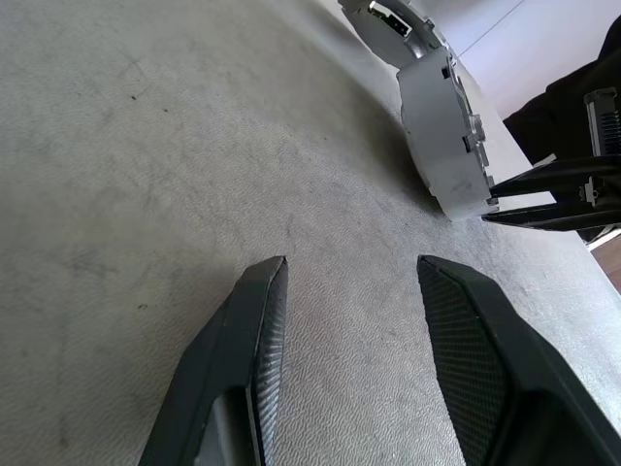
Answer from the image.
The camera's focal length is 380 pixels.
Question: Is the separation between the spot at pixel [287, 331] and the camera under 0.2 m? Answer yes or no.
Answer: yes

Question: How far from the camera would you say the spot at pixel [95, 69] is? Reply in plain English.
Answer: It's roughly 0.109 m from the lens.

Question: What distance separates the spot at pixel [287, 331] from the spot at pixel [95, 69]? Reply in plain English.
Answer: roughly 0.094 m

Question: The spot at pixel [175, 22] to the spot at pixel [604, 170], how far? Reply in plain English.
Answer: That's roughly 0.219 m.

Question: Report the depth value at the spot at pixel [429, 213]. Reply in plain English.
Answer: The camera is 0.213 m from the spot at pixel [429, 213].

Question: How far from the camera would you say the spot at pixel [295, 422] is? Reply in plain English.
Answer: I'd say 0.096 m.

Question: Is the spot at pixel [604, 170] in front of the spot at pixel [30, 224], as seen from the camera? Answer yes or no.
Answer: no

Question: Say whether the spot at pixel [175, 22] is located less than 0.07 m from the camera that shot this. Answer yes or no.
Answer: no

